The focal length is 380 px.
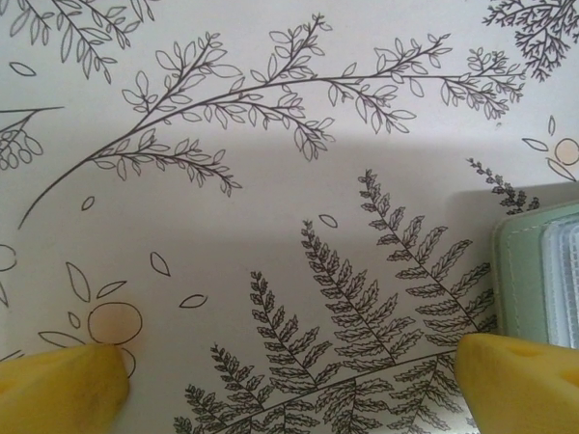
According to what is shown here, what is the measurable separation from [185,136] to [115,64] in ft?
0.077

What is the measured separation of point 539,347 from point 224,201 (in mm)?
78

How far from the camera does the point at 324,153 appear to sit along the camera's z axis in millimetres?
94

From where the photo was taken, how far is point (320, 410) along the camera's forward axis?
0.098 meters

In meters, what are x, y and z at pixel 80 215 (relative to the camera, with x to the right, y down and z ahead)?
(-0.050, 0.000, 0.089)

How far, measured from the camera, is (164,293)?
0.092 m

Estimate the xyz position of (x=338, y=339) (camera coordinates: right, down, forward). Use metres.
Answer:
(0.013, 0.032, 0.097)

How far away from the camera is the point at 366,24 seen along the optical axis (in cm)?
9.3

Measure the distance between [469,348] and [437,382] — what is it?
20 millimetres

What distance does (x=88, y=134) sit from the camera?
0.088m

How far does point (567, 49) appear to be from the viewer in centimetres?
9.8

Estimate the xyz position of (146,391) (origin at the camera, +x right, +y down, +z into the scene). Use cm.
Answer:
(-3.6, 4.3, 9.3)

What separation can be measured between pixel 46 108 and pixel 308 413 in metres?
0.099

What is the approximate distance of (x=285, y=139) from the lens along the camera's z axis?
0.093m

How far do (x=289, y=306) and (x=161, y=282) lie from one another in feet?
0.106

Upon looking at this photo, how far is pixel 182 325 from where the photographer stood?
9.3cm

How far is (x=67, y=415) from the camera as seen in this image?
67mm

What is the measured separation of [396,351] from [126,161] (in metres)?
0.083
